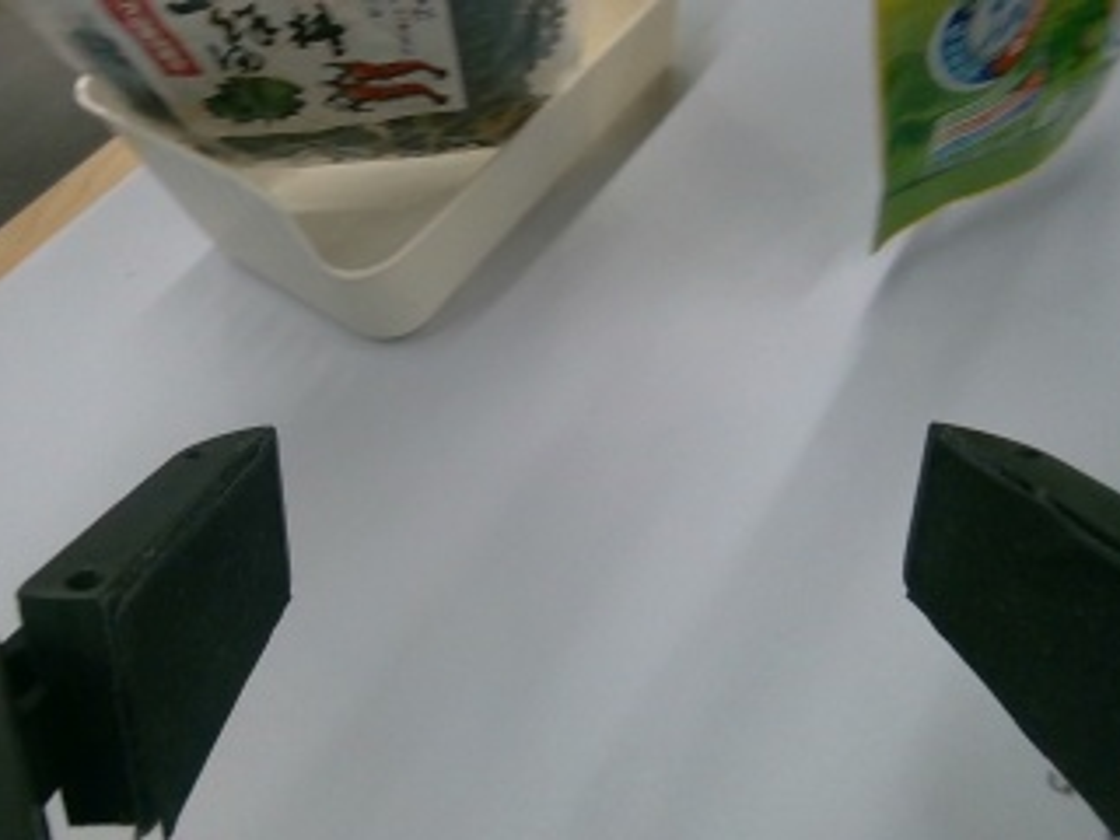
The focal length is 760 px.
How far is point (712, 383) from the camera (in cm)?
27.5
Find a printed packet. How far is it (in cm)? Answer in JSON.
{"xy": [337, 78], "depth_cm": 24.7}
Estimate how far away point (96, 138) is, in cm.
151.8
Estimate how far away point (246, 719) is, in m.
0.24
